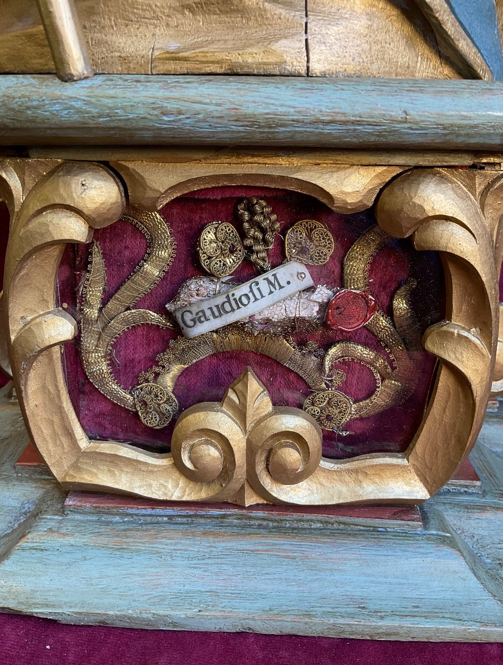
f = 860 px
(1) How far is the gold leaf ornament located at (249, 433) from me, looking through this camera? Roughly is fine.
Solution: About 0.32 metres.
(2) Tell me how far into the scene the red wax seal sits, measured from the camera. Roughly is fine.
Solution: About 0.32 metres.
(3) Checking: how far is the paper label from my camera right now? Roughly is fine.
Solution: About 0.31 metres.
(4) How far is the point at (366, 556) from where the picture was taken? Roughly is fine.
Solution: About 0.32 metres.
